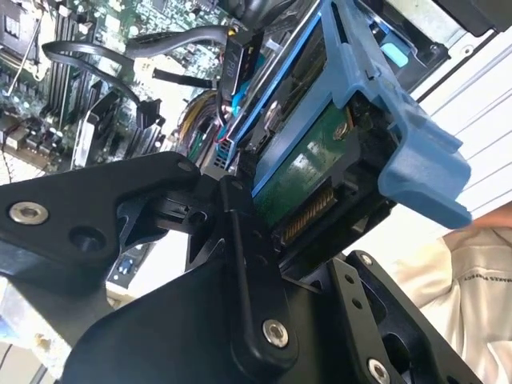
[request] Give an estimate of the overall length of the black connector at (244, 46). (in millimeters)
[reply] 24mm
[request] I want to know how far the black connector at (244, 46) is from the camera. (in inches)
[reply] 4.4in
